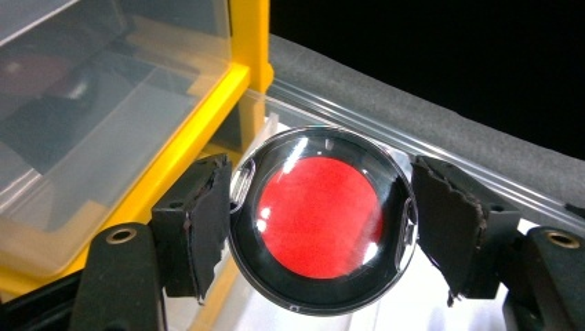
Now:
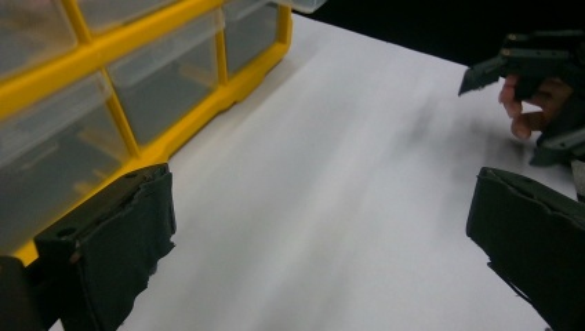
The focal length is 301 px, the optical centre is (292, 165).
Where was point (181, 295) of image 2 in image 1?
out of view
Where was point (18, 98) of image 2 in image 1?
out of view
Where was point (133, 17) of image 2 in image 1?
out of view
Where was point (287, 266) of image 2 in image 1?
out of view
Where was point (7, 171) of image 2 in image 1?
out of view
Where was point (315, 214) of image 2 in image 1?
out of view
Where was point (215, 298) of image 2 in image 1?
out of view
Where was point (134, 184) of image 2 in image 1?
on the gripper
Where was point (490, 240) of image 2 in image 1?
on the gripper
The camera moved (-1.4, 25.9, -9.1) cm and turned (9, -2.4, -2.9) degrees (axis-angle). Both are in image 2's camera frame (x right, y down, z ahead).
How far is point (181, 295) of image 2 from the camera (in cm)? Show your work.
Same point in image 1: out of view, so can't triangulate
Estimated depth ~ 20.0 cm
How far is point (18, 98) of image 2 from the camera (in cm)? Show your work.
Same point in image 1: out of view, so can't triangulate
Estimated depth ~ 14.5 cm
